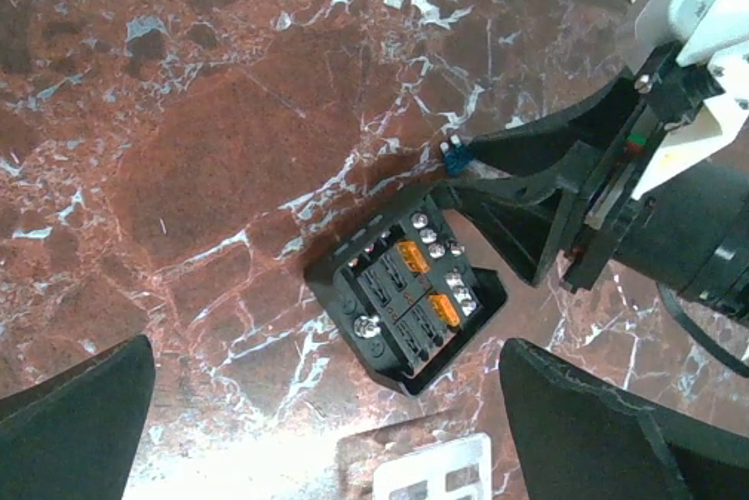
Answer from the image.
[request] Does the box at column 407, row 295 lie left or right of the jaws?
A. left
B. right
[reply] B
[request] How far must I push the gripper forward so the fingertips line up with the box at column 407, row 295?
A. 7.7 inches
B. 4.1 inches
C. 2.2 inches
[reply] B
